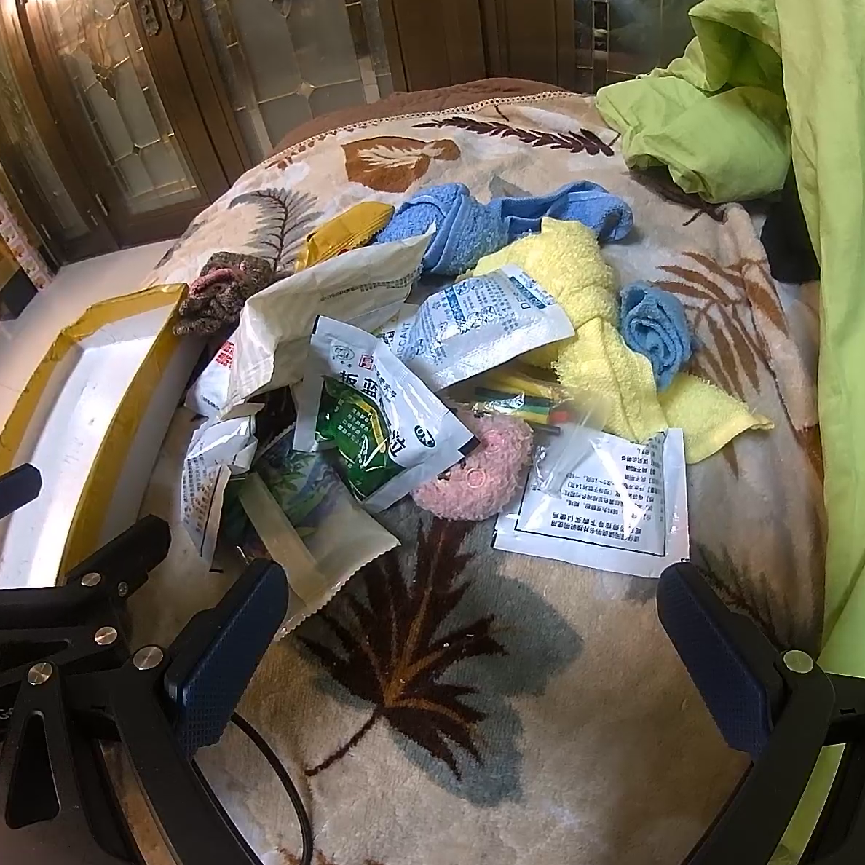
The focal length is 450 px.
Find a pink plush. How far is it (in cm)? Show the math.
Pixel: (475, 488)
Opposite edges: (449, 518), (507, 415)
Size in the image = √((507 − 449)² + (518 − 415)²) = 118 px
Physical size ≈ 4.8 cm
Depth = focal length × physical size ÷ size in the image = 450 × 4.8 ÷ 118 = 18.3 cm
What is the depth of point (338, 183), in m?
0.359
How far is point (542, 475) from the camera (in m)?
0.194
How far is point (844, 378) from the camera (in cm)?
13.8
